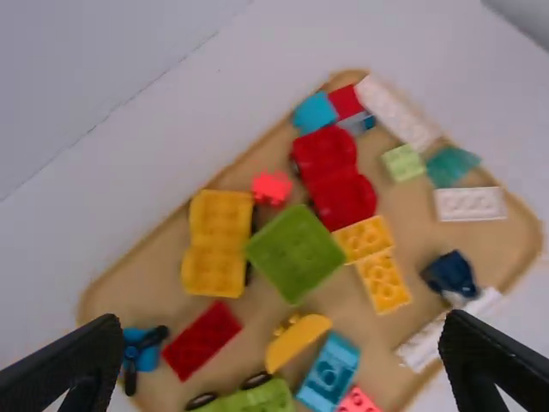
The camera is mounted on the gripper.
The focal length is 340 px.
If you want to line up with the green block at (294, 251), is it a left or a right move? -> Confirmed: right.
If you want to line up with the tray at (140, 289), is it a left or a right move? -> Confirmed: left.
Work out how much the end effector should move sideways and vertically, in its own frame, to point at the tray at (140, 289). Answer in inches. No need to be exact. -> Go 5 inches left and 5 inches down.
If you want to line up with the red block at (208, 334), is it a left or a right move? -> Confirmed: left.
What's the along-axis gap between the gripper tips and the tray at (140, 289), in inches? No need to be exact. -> 7 inches more.
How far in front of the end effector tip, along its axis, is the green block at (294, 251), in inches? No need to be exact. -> 7 inches or so.
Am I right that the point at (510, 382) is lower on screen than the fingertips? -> Yes.
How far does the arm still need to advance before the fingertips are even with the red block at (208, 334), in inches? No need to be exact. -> 5 inches more.
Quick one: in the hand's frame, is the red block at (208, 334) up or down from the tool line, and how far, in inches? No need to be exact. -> Go 6 inches down.
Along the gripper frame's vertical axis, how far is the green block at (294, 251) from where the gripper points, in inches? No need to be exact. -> Shift 3 inches down.
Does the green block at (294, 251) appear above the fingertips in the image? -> Yes.
